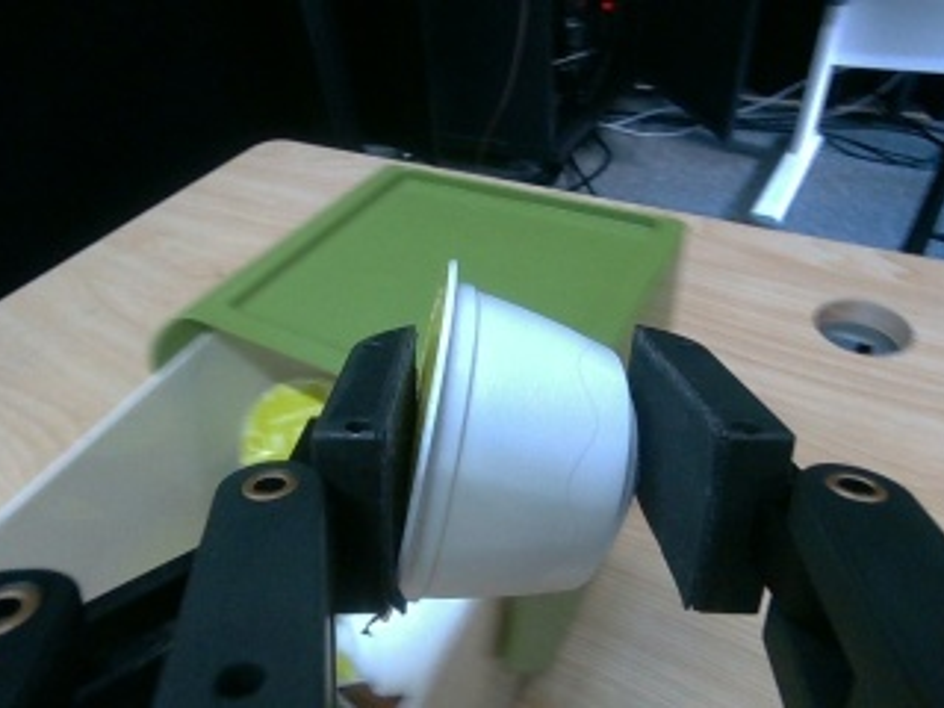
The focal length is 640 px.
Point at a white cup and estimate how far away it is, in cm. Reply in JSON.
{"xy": [523, 479], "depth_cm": 8.0}
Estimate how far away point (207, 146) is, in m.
1.219
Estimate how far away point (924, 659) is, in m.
0.047
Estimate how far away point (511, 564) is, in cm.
8.3
